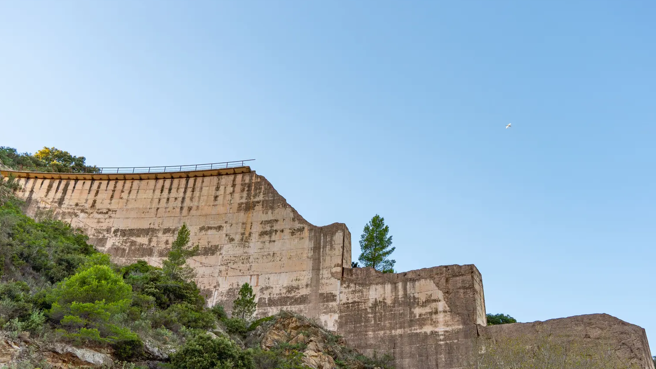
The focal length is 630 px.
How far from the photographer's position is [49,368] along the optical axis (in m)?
18.8

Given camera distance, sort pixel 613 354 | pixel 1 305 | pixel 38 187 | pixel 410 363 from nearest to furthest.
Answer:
pixel 1 305 < pixel 613 354 < pixel 410 363 < pixel 38 187

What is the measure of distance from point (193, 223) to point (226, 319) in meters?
10.1

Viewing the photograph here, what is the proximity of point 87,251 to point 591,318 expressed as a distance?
27.0m

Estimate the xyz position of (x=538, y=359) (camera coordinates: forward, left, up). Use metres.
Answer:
(22.86, -7.67, -6.37)

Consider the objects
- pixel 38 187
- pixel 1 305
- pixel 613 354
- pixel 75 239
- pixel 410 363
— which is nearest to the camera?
pixel 1 305

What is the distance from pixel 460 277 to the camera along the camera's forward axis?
32974 millimetres

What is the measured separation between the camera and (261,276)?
126ft

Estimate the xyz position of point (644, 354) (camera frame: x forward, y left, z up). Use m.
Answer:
(27.09, -13.74, -7.38)

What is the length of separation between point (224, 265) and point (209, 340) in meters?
16.3

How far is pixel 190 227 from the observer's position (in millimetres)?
41928

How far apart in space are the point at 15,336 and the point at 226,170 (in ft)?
80.4

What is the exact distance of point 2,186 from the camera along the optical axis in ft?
128

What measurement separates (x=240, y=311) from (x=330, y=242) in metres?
6.71

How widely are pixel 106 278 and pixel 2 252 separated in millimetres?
6970

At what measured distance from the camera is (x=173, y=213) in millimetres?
42841

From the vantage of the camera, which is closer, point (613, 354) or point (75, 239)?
point (613, 354)

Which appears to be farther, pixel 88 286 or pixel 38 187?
pixel 38 187

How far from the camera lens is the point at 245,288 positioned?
115 ft

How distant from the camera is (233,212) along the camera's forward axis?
4155 cm

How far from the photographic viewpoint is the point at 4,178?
145ft

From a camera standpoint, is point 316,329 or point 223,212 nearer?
point 316,329

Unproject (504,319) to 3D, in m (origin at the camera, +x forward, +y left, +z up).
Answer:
(47.61, -13.38, -10.23)
